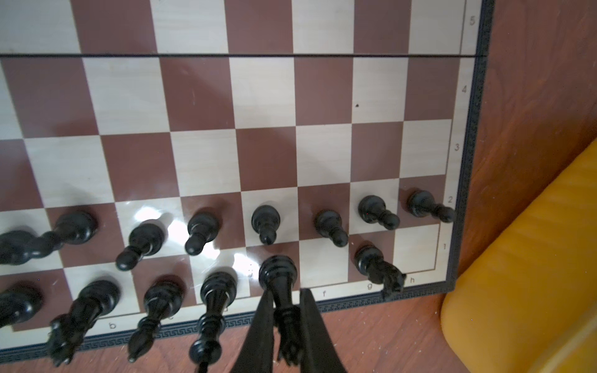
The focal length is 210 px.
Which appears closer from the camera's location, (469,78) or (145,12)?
(145,12)

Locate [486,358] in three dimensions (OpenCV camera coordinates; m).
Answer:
(0.131, 0.108, 0.137)

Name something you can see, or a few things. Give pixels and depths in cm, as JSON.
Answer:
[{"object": "board", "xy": [322, 96], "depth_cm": 11.0}]

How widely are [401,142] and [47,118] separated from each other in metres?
0.177

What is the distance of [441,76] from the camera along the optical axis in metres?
0.118

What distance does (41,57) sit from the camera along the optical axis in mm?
90

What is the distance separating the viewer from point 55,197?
102mm

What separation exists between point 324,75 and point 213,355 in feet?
0.427

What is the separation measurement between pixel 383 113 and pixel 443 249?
0.099 meters

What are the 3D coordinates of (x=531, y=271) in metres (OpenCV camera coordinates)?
(0.157, 0.054, 0.134)

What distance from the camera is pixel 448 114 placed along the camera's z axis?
0.406 ft

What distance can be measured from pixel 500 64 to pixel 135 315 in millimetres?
274

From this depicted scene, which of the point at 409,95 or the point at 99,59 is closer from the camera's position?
the point at 99,59

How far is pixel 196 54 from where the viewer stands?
98 millimetres

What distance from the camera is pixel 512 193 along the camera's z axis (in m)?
0.164

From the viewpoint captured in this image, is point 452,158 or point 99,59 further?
point 452,158

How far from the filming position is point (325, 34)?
0.105 m

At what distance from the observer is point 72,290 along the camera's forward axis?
113 millimetres
